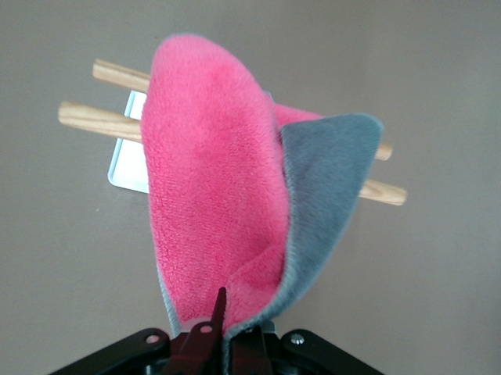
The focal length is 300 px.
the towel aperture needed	106 millimetres
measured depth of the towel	166 millimetres
